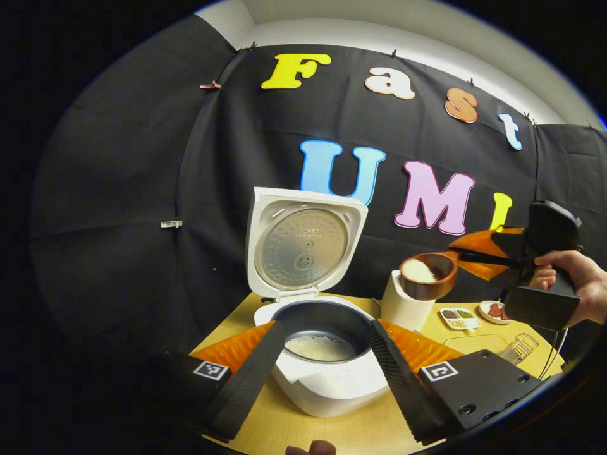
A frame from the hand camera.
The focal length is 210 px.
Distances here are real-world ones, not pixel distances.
distance from the spot at (343, 347) to the spot at (257, 103) is roughly 101.2 cm
The distance from the camera to the spot at (343, 347) is 38.5 cm.
The camera is separated from the spot at (181, 330) by 73.1 cm.
